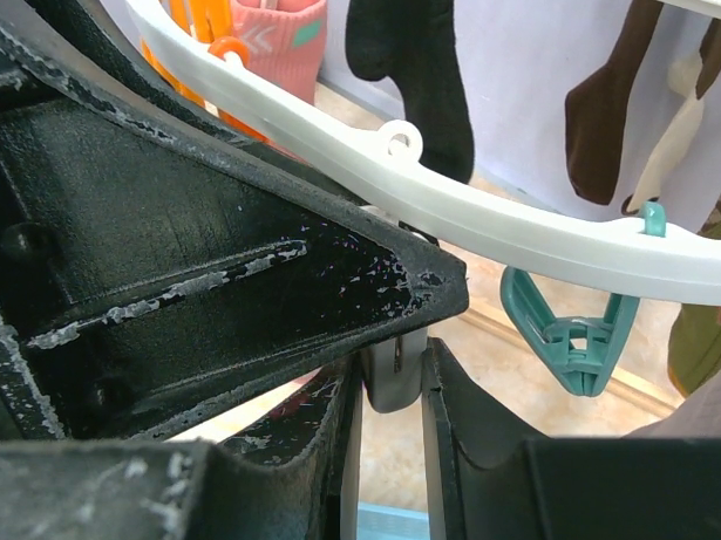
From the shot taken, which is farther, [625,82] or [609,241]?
[625,82]

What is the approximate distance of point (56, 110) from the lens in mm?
81

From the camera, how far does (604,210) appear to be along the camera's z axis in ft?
2.00

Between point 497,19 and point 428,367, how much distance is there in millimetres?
581

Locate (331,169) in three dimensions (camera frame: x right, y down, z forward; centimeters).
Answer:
(-0.6, -2.2, 11.3)

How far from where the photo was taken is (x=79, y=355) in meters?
0.09

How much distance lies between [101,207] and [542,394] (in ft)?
1.68

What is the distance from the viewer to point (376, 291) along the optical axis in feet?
0.33

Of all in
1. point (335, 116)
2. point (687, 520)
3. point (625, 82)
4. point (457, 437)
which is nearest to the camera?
point (687, 520)

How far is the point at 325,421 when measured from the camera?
0.09m

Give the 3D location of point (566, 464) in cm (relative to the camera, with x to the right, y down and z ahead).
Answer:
(1.3, 1.3, 3.2)

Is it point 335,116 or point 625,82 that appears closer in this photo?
point 625,82

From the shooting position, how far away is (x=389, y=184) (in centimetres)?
10.6

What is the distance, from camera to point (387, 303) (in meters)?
0.10

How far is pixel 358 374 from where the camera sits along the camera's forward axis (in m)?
0.12

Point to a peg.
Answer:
(393, 377)

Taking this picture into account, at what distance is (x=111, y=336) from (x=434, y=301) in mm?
59

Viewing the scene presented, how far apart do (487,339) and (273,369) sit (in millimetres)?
492
